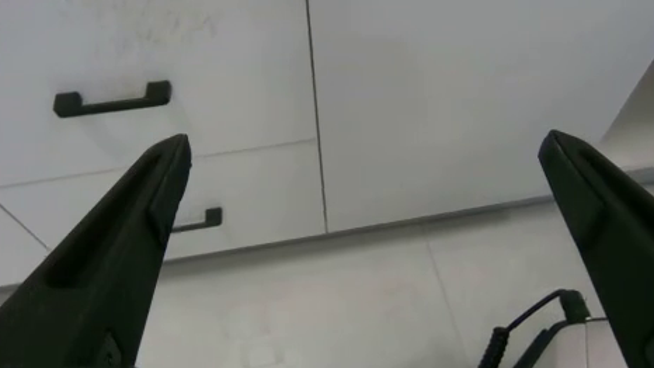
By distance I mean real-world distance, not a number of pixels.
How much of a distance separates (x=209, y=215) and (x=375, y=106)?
0.261m

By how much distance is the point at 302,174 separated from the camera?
1.889 feet

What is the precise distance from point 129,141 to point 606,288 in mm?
487

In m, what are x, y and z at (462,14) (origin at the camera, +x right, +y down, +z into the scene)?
(0.127, -0.158, 0.428)

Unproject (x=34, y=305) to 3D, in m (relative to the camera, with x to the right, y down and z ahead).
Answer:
(-0.047, 0.019, 0.075)

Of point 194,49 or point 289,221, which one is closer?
point 194,49

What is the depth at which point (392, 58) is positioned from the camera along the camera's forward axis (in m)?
0.455

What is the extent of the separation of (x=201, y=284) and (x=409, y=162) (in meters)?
0.410

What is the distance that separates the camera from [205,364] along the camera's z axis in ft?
2.282

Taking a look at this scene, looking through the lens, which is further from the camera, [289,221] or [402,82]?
[289,221]

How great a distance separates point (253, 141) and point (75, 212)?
0.257 m

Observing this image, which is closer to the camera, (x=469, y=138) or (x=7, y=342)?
(x=7, y=342)

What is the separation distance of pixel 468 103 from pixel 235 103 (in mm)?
258

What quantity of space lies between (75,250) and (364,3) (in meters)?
0.368

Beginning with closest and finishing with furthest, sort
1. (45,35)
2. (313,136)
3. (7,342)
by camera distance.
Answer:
1. (7,342)
2. (45,35)
3. (313,136)

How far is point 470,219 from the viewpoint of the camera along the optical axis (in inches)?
32.35

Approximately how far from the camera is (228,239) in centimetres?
66.4

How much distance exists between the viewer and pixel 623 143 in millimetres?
739

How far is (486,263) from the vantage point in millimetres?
771

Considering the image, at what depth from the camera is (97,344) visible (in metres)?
0.076

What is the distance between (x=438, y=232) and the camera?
0.809 meters

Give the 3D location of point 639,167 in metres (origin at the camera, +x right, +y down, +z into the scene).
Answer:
(0.497, -0.026, 0.723)

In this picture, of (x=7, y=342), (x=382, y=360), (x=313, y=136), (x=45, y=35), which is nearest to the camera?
(x=7, y=342)
